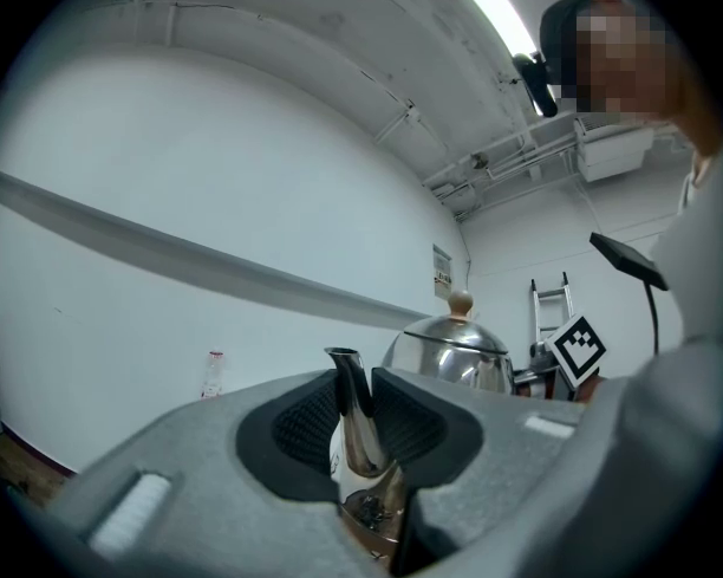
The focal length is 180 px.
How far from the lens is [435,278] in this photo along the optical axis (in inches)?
67.22

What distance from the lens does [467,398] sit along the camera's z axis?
2.71 inches

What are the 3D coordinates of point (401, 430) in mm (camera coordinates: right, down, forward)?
(21, 76, 80)

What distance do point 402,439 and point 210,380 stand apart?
3.076ft

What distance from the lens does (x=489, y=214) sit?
2132 millimetres

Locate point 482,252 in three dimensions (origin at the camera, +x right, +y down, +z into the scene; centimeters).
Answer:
(164.3, -49.4, 213.9)

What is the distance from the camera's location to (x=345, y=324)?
43.72 inches

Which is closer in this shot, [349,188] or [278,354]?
[278,354]

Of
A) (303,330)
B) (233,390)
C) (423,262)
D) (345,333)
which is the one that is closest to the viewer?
(233,390)

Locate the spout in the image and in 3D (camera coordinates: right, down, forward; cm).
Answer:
(347, 394), at (-0.8, 6.6, 10.3)

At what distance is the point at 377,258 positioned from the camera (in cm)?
117.0

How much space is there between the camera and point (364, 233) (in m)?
1.14

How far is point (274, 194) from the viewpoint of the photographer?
0.79 metres

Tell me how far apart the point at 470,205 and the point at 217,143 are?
2804 millimetres

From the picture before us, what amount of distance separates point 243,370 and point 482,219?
3.09 metres

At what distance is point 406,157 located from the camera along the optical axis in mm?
1689

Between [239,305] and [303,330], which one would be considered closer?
[239,305]

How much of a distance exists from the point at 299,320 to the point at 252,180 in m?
0.77
